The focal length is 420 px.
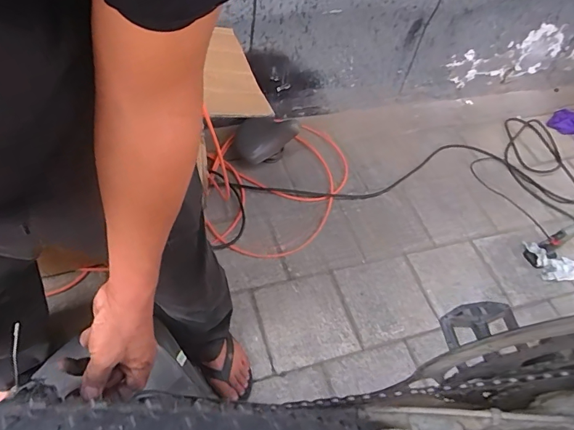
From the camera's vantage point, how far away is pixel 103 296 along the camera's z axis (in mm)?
470

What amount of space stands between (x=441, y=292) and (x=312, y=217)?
0.452 metres

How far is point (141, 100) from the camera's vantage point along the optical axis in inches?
12.81

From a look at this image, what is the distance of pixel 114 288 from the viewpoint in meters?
0.452

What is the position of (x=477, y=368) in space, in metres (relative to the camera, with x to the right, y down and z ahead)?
(0.158, 0.128, 0.361)

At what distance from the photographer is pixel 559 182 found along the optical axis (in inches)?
65.61

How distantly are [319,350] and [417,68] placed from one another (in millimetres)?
1115

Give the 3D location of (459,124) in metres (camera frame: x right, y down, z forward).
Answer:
(0.704, -0.369, 1.772)

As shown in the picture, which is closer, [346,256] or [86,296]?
[86,296]

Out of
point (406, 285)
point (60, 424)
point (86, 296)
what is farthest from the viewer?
point (406, 285)

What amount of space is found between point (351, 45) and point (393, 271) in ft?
2.519

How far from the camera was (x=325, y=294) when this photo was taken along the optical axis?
122.4 centimetres

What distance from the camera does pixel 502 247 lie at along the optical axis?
143.8cm

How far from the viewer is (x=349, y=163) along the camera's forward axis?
153.6 centimetres

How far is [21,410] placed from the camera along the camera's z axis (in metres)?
0.189

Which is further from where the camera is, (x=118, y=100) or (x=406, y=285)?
(x=406, y=285)

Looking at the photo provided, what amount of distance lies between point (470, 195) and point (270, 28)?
2.955ft

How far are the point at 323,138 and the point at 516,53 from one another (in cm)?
87.6

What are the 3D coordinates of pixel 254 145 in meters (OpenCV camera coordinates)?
(-0.110, -0.232, 1.405)

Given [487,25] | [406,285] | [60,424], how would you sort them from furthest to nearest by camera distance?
[487,25] → [406,285] → [60,424]

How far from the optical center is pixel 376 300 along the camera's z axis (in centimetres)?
124.5

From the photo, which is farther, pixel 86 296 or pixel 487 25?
pixel 487 25

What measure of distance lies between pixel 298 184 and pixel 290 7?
55.4cm
